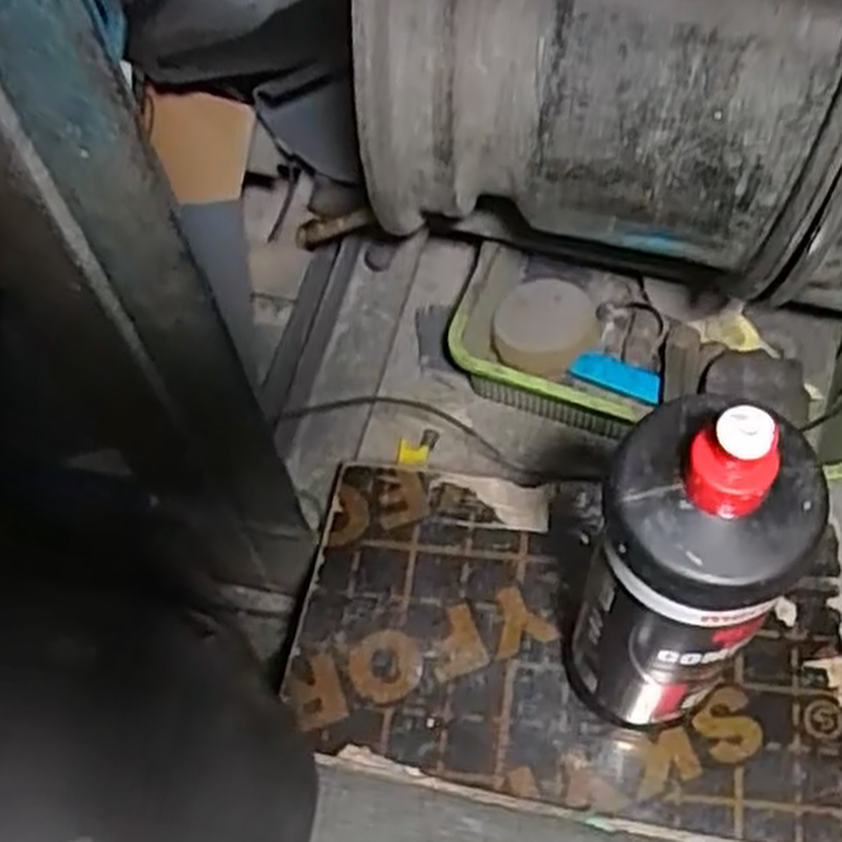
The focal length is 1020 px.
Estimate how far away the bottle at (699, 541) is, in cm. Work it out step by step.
Opposite edges: (782, 417), (576, 692)
True span ≈ 15.2 cm
Apparent span = √((782 − 576)² + (692 − 417)²) = 344 px
Distance from the camera = focal length × true span / apparent span = 1020 × 15.2 / 344 = 45.1 cm
